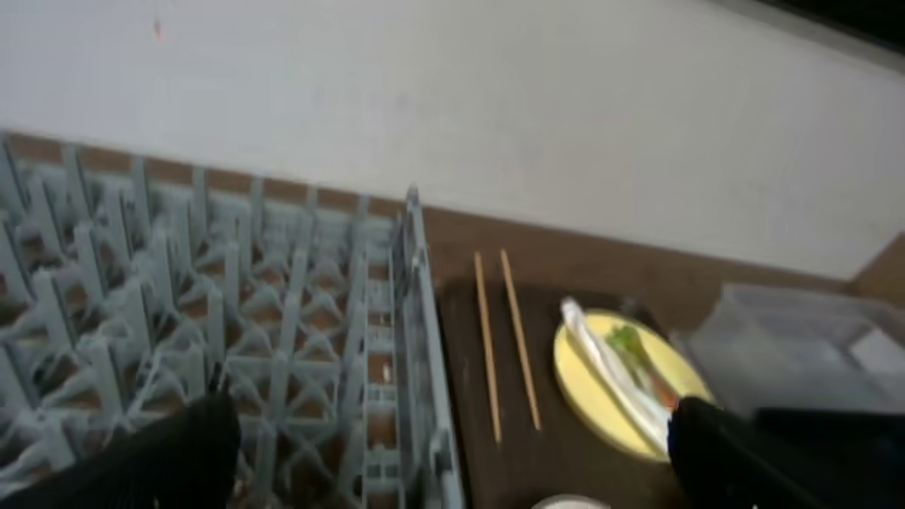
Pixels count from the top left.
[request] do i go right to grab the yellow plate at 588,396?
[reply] Yep
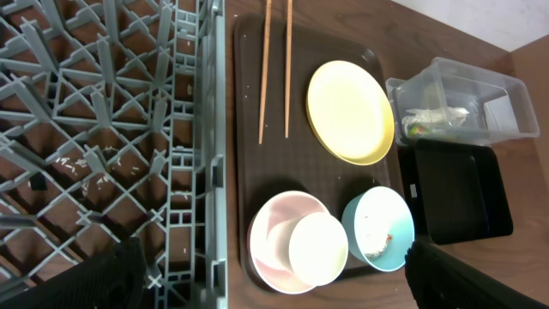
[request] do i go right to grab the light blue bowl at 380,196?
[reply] Yep
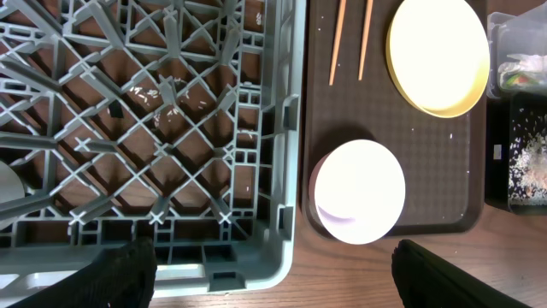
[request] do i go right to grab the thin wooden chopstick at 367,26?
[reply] Yep
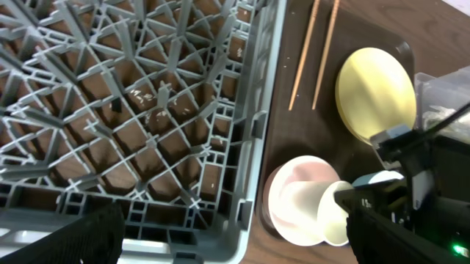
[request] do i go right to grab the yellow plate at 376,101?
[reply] Yep
